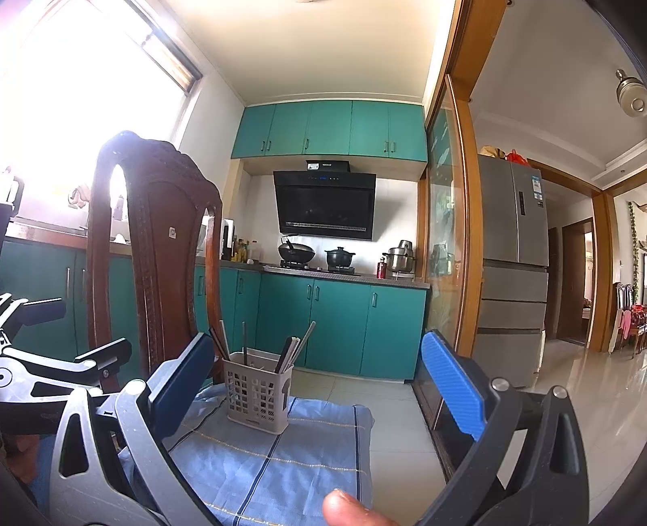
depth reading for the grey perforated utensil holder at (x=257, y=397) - 0.5 m
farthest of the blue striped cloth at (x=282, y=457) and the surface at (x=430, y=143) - The surface at (x=430, y=143)
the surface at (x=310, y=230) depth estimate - 2.4 m
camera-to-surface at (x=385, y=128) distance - 2.0 m
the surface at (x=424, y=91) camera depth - 1.8 m
